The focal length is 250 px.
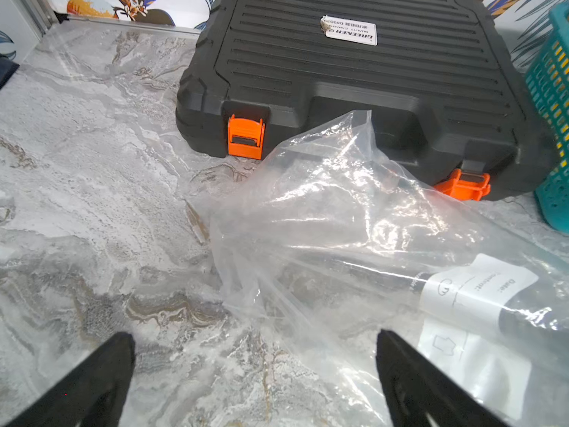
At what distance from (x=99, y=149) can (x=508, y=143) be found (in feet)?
1.366

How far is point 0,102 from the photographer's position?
0.277 metres

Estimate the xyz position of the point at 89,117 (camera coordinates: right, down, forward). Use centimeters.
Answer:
(-24.5, -11.2, 28.8)

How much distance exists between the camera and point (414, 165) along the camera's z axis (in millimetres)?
264

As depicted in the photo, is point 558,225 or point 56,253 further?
point 558,225

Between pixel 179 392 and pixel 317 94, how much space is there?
10.57 inches

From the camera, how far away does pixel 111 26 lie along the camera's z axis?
366 millimetres

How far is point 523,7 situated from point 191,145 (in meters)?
0.489

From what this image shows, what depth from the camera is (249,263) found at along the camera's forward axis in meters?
0.245

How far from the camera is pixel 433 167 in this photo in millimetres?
263

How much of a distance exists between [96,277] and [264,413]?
17.9 cm

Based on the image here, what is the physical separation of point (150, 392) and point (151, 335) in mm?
38

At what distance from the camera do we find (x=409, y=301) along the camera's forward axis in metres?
0.256

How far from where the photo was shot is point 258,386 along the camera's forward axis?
0.206 metres

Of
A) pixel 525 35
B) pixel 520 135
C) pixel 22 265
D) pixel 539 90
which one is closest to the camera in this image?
pixel 22 265

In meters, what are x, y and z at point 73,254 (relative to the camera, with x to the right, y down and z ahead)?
(-0.200, 0.036, 0.220)

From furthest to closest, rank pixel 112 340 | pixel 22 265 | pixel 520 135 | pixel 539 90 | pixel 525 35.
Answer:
1. pixel 525 35
2. pixel 539 90
3. pixel 520 135
4. pixel 22 265
5. pixel 112 340

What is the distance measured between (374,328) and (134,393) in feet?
0.665

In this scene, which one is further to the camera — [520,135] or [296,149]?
[520,135]

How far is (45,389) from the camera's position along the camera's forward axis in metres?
0.180

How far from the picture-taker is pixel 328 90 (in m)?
0.252

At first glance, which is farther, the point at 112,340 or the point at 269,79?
the point at 269,79

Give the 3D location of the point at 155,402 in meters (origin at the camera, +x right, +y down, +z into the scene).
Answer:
(-0.099, 0.134, 0.189)
